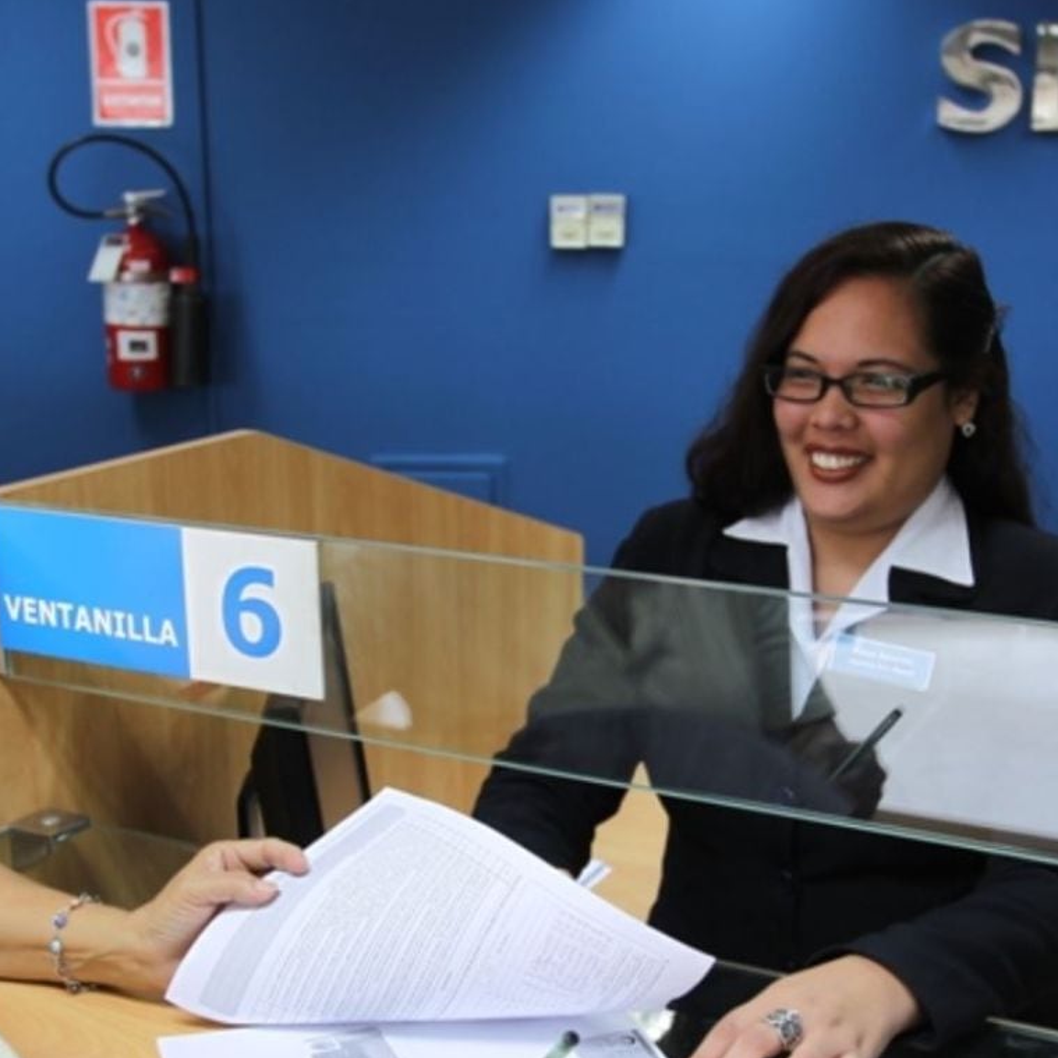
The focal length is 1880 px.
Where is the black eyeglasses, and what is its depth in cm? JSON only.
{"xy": [849, 384], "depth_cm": 133.3}
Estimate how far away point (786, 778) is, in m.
1.096
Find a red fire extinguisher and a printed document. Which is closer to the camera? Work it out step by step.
Red fire extinguisher: pixel (145, 279), depth ≈ 341.5 cm
Printed document: pixel (424, 936), depth ≈ 102.6 cm
Depths: 102.6 < 341.5
Closer to the camera: printed document
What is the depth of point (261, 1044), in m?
1.050
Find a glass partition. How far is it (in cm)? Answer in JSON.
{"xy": [837, 715], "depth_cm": 106.7}
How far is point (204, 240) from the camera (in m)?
3.533
